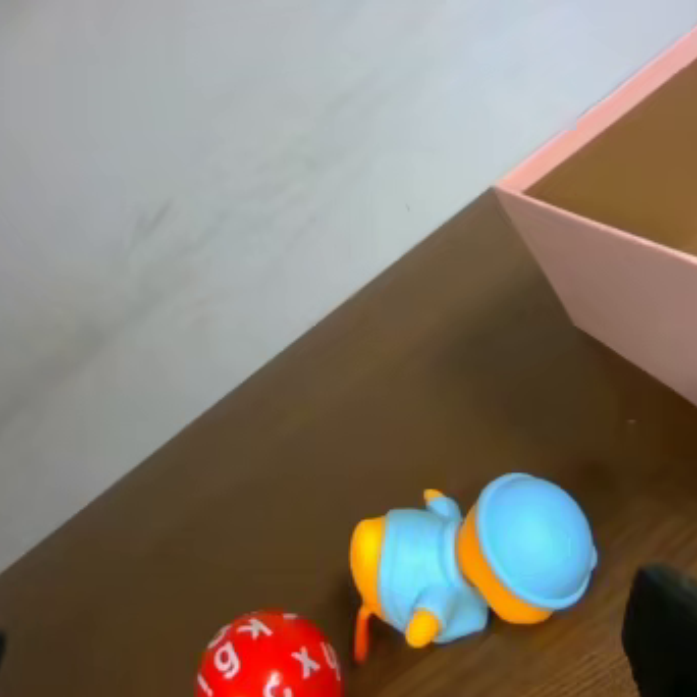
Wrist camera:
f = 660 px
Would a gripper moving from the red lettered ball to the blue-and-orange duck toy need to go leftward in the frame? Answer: no
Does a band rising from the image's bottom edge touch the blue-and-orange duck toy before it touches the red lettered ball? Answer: no
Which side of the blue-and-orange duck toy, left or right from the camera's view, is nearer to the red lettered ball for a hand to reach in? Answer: left
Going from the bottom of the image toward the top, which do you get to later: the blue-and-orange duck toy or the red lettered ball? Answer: the blue-and-orange duck toy
